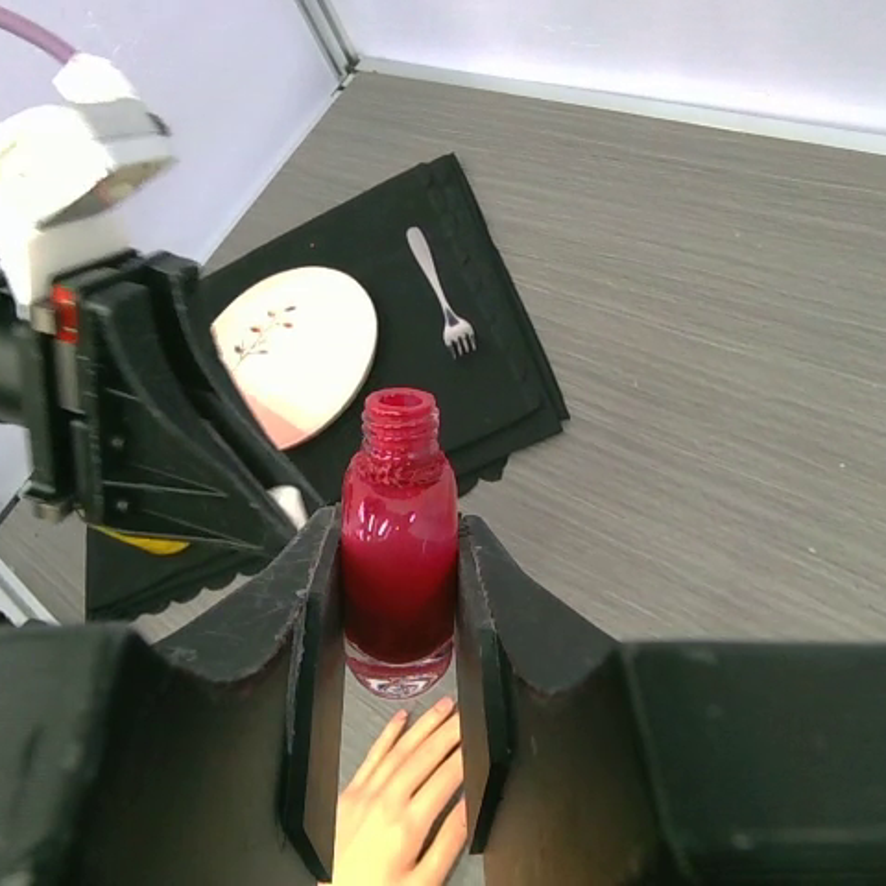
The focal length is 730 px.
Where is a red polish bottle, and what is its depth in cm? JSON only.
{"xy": [401, 480], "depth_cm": 11.8}
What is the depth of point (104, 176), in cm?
23.1
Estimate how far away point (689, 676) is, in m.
0.035
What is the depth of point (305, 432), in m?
0.648
